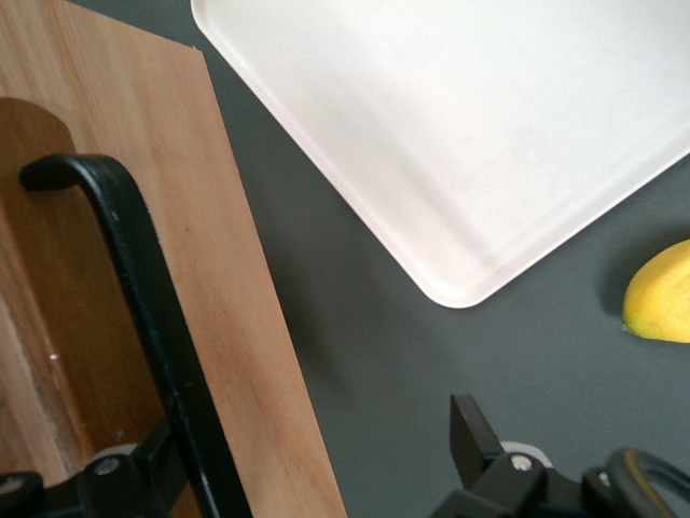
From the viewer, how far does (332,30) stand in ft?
1.11

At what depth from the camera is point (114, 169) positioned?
0.369 ft

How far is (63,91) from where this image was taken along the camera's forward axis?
140mm

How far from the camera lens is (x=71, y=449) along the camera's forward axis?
4.55 inches

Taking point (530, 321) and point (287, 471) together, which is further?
point (530, 321)

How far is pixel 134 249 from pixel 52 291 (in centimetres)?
3.6

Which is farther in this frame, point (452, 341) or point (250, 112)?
point (250, 112)

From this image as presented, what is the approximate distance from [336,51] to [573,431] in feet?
1.21

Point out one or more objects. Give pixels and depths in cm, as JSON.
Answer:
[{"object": "black bar handle", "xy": [152, 312], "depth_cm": 10.8}, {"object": "cream tray", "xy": [463, 131], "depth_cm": 31.9}]

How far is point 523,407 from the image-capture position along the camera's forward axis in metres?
0.35

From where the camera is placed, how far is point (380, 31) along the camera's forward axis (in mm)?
326

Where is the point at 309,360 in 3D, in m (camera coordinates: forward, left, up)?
(0.428, 0.041, -0.105)

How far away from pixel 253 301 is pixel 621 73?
278 millimetres

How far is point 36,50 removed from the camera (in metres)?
0.14

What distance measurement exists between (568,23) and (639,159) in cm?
10.4

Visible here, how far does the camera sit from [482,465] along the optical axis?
0.10 metres

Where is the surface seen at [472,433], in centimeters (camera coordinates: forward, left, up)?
(11.1, -3.3, -4.7)

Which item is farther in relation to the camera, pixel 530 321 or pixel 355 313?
pixel 355 313
